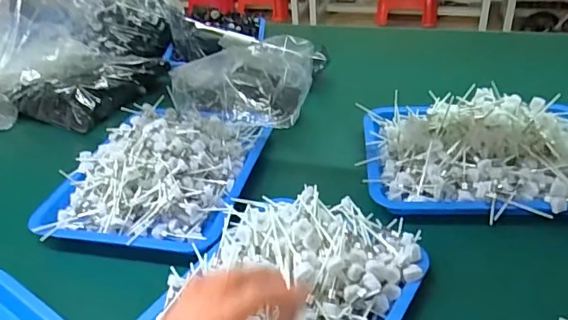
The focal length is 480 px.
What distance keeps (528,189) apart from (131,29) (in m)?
0.934

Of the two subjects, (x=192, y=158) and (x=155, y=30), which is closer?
(x=192, y=158)

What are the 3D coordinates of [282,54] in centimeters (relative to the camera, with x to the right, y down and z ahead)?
(-0.3, -17.3, 79.0)

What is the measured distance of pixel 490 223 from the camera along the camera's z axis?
568 mm

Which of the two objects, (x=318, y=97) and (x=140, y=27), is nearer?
(x=318, y=97)

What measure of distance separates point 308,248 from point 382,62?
108.7 cm

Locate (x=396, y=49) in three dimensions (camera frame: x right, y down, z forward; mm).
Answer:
(338, -331, 1441)

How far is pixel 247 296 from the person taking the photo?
29.4 cm

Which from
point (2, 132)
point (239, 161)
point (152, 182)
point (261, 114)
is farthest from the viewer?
point (2, 132)

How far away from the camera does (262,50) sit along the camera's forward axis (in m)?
0.761

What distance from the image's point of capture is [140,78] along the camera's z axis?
99.1 cm

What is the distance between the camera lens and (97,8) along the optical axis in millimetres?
1173

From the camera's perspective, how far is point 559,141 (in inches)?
24.75

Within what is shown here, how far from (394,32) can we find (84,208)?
108.5 centimetres

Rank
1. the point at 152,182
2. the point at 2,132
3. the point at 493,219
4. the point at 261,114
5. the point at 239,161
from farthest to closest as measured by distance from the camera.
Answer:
1. the point at 2,132
2. the point at 261,114
3. the point at 239,161
4. the point at 152,182
5. the point at 493,219

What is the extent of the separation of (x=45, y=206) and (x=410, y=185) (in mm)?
494

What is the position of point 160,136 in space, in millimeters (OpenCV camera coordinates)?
(-174, -33, 677)

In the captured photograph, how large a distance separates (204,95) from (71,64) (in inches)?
14.69

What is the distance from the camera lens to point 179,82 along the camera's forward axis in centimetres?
76.8

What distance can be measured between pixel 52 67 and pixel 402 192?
762 mm

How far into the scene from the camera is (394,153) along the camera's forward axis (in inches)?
27.31

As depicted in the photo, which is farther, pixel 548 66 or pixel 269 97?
pixel 548 66

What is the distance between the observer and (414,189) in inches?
24.60
